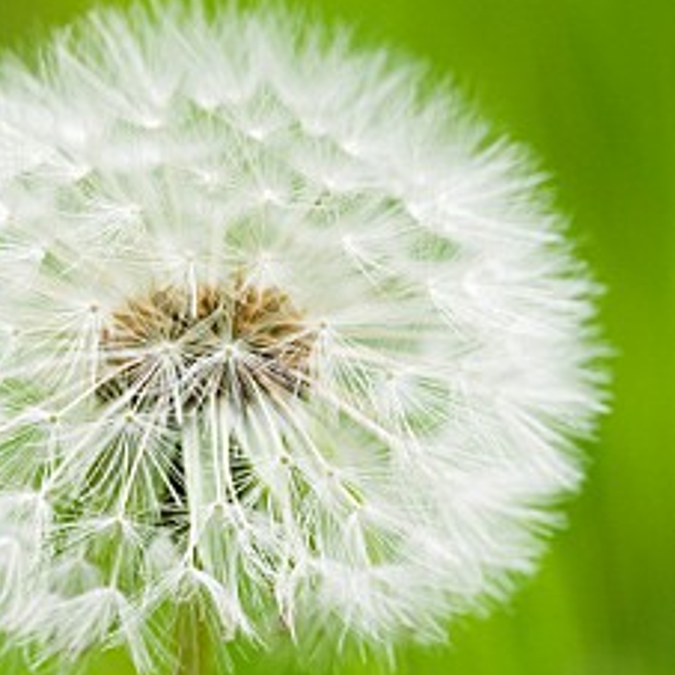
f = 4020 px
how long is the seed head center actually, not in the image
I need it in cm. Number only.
1.2
